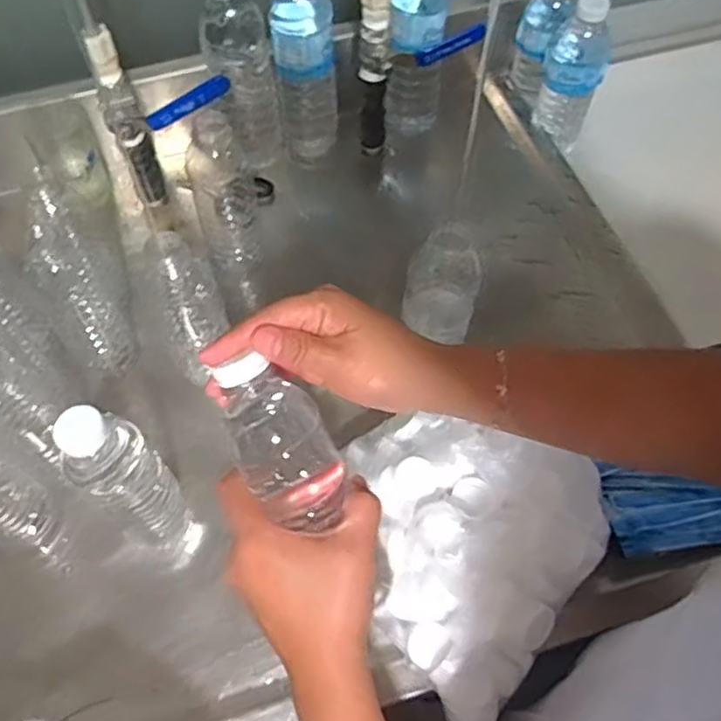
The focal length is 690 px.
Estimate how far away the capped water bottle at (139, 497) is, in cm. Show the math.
Endpoints: (64, 410), (199, 552)
Actual size ≈ 14.2 cm
Size in the image = √((199 − 64)² + (552 − 410)²) = 196 px
Depth = focal length × actual size / size in the image = 690 × 14.2 / 196 = 50.0 cm
